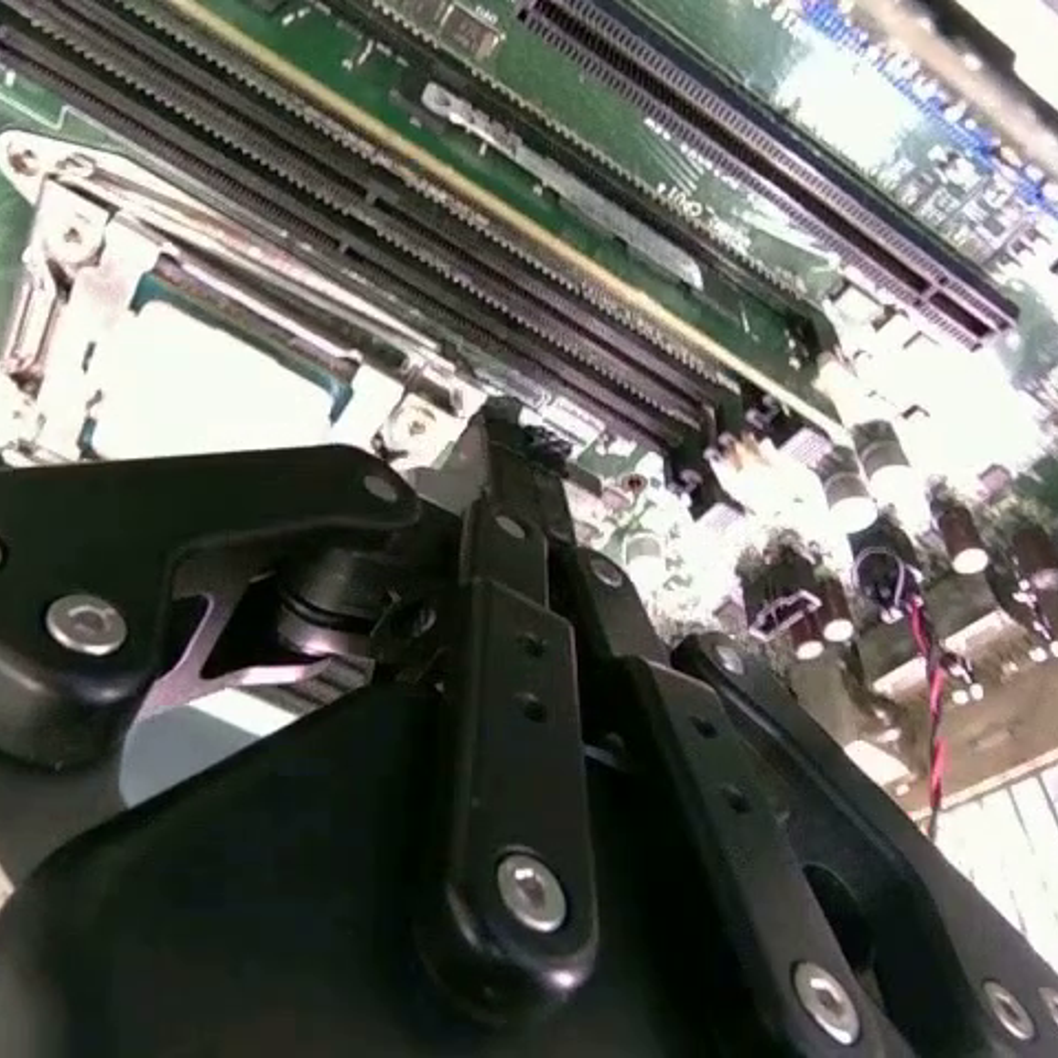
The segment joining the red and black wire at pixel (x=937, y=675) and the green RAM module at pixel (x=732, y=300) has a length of 0.09 m.
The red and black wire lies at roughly 0.16 m from the camera.
